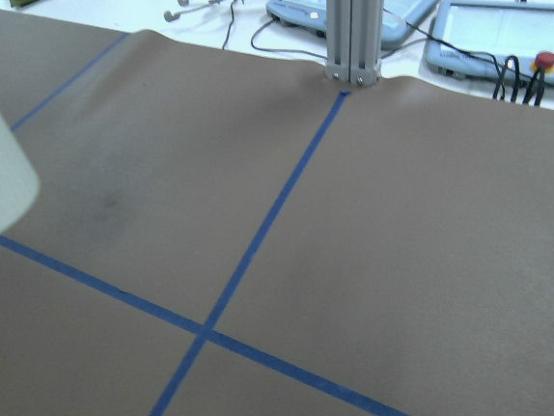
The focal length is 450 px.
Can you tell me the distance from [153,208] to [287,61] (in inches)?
11.82

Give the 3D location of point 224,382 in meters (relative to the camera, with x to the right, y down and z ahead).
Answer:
(-0.042, 0.140, 0.357)

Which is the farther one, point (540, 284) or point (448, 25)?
point (448, 25)

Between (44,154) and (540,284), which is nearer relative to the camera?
(540,284)

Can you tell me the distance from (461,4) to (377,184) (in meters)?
0.558

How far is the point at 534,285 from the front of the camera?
0.383 metres

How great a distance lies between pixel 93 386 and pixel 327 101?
411 millimetres

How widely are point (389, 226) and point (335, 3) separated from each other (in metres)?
0.268

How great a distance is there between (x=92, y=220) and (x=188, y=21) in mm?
632

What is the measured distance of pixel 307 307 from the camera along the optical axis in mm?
392

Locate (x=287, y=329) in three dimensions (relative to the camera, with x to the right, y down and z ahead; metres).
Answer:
(0.009, 0.104, 0.381)

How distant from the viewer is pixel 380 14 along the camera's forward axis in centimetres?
51.3

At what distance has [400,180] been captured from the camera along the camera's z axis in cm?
47.5

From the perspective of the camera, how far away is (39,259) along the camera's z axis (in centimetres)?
45.6

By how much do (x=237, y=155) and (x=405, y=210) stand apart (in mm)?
202

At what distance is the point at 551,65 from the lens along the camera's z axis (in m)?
0.660

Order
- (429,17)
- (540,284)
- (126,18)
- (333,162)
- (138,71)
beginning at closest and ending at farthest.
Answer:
(540,284)
(333,162)
(138,71)
(429,17)
(126,18)

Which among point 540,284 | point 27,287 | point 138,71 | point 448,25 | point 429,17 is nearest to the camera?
point 540,284

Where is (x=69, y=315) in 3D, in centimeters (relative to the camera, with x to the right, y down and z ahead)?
(-19.0, 9.9, 41.1)

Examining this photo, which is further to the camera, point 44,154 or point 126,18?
point 126,18

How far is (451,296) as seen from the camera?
38.4 centimetres

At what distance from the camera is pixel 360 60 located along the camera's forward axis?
0.556m

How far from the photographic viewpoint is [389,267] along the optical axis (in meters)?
0.409
